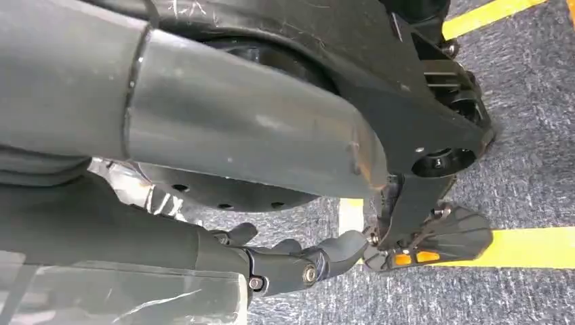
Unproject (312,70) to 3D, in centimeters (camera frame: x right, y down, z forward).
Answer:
(1.2, -4.6, 14.4)

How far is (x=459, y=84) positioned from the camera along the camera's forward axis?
0.218 m

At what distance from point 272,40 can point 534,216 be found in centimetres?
59.0

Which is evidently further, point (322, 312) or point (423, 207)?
point (322, 312)

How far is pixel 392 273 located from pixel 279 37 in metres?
0.617

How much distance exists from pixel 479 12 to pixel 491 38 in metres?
0.094

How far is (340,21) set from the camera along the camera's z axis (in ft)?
0.539

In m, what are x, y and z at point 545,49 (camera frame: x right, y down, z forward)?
(0.527, -0.237, 0.595)

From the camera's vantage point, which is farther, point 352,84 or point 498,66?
point 498,66

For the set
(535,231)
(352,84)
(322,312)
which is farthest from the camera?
(322,312)

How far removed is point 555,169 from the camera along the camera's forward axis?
20.04 inches

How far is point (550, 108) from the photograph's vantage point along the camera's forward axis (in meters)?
0.549

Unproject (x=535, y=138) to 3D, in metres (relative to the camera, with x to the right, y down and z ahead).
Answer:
(0.464, -0.049, 0.545)

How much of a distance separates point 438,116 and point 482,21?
27.98 inches

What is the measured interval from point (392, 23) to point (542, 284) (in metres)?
0.520

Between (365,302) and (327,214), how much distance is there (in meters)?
0.247

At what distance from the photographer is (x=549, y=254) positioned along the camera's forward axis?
18.68 inches

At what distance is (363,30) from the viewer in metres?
0.174

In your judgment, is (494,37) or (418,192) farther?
(494,37)

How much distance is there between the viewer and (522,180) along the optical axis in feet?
1.750

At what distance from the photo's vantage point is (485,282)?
1.701 ft

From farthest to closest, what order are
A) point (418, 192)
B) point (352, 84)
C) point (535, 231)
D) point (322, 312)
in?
point (322, 312) → point (535, 231) → point (418, 192) → point (352, 84)

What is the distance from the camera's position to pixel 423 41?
0.762ft
